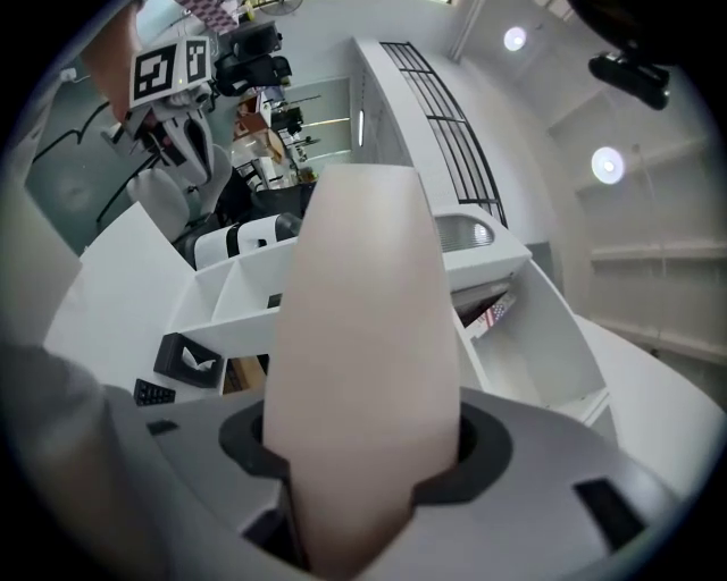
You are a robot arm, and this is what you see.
Question: Which of the two, pixel (398, 148) or the box located at (365, 329), is further from the camera?
Answer: pixel (398, 148)

Question: Tell me how far into the scene pixel (243, 244) sits, measured from the camera. A rough figure will do.
Answer: 102 centimetres

Question: Which would the camera see as farther away: pixel (258, 210) or pixel (443, 362)?
Answer: pixel (258, 210)

Question: How far is pixel (436, 171) from me, looking through this camera? A rough figure will do.
Answer: 181 centimetres

Question: Please estimate how far pixel (310, 247) lies from the box located at (365, 329). A rough figure will do.
Answer: 5 centimetres

Question: Could you estimate how far pixel (317, 261) is from the camera? A rough figure will do.
Answer: 8 centimetres

Question: How far into the scene is pixel (310, 247), counting from the camera? A rough figure will do.
Answer: 8 centimetres

